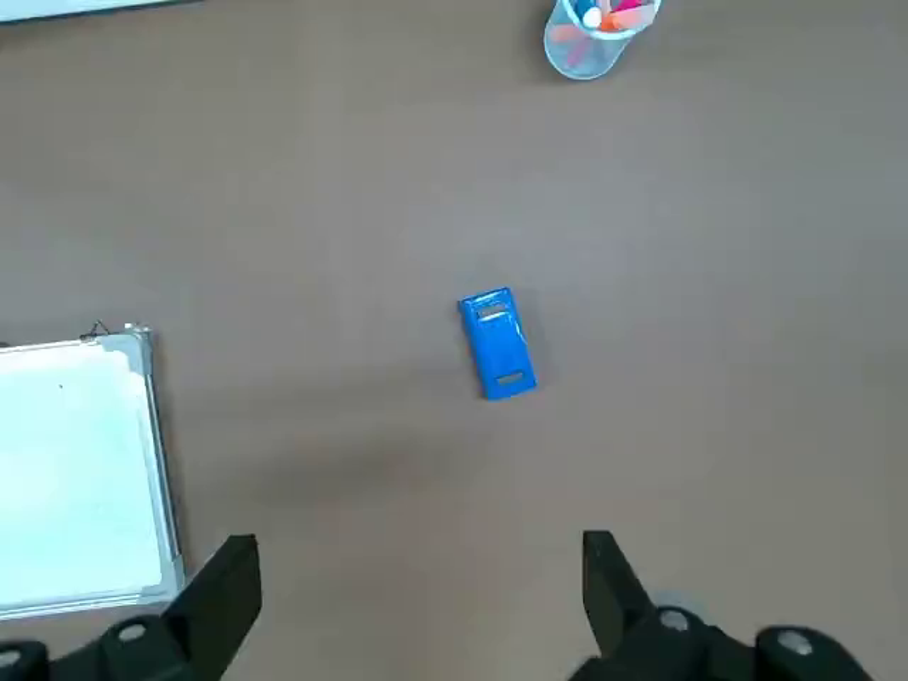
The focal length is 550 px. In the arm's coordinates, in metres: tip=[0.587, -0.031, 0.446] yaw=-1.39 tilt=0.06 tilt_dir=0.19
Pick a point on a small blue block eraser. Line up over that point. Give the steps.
Small blue block eraser: pixel (490, 315)
Where the gripper would land: (449, 372)
Error right in the picture ≈ 0.042 m
Error up in the picture ≈ 0.061 m
Picture right, in the arm's axes = (cos(yaw), sin(yaw)) = (cos(-1.39), sin(-1.39)) = (0.180, -0.984)
Picture up, in the arm's axes = (-sin(yaw), cos(yaw)) = (0.984, 0.180)
Move = error right × picture right + error up × picture up = 0.042 × (0.180, -0.984) + 0.061 × (0.984, 0.180) = (0.068, -0.030) m
New position = tip + move = (0.587, -0.031) + (0.068, -0.030) = (0.655, -0.061) m
Distance to move = √(0.068² + (-0.030)²) = 0.074 m
Lined up before the move (within 0.02 m)? 0.074 ≥ 0.02, so no
